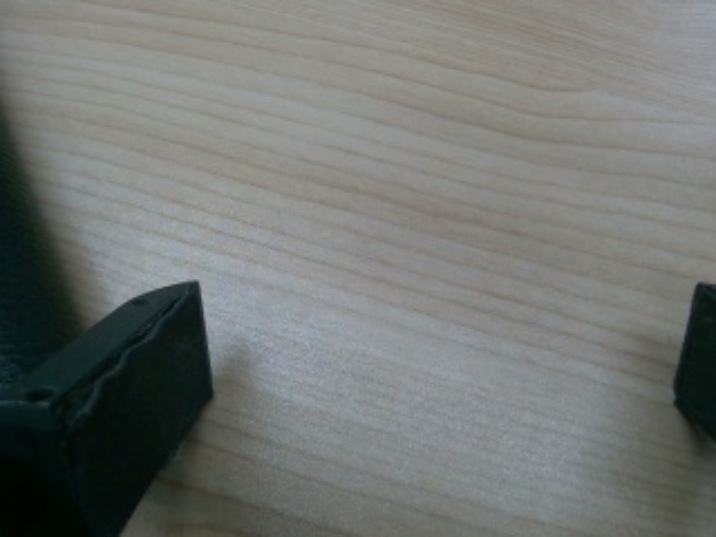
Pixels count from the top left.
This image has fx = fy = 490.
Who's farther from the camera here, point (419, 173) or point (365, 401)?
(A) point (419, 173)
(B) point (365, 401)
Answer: A
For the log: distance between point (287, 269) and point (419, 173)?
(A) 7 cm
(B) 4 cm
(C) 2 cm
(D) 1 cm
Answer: B
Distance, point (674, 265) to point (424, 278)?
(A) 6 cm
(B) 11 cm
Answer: A
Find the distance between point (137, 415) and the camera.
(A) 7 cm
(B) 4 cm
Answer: A
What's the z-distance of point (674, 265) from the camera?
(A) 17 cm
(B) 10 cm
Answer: B
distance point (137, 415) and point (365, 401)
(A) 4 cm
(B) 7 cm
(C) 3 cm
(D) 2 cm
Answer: A
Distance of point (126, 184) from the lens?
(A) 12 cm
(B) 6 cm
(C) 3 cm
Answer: A
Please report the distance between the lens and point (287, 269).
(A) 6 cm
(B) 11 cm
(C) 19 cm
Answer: B
